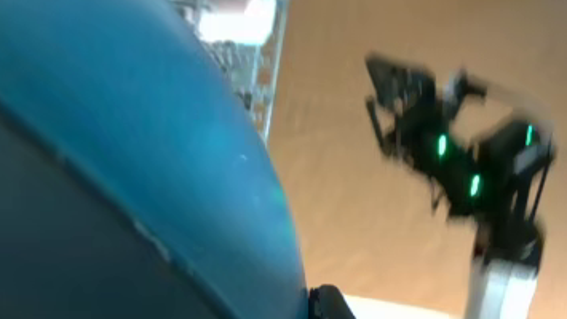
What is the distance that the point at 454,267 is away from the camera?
1099 mm

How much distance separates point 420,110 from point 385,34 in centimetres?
50.2

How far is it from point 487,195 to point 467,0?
24.03 inches

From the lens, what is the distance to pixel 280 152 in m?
1.125

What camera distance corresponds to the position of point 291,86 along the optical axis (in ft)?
3.616

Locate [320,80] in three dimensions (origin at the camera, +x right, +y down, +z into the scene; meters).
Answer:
(0.079, -0.169, 1.093)

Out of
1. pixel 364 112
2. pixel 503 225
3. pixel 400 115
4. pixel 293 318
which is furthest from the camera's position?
pixel 364 112

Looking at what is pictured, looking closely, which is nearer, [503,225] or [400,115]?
[503,225]

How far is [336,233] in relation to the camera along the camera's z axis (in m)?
1.132

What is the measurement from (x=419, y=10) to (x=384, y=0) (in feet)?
0.246

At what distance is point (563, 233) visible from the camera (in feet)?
3.463

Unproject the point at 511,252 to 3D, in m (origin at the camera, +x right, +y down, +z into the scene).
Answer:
(0.244, 0.099, 0.553)

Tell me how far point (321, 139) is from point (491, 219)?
0.581 m

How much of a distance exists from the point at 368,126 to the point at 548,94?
1.222 feet

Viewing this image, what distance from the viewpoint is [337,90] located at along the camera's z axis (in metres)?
1.091

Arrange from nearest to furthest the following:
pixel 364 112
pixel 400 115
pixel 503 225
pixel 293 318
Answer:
pixel 293 318, pixel 503 225, pixel 400 115, pixel 364 112

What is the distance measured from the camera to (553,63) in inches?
40.43

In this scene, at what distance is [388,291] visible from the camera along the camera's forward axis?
113.0 centimetres

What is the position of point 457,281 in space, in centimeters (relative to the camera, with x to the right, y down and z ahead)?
(36.9, 25.7, 110.2)

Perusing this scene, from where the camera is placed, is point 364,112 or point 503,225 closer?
point 503,225

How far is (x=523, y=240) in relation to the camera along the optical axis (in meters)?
0.551

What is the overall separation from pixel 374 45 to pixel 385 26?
4.6 cm

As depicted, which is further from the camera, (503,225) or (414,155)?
(414,155)
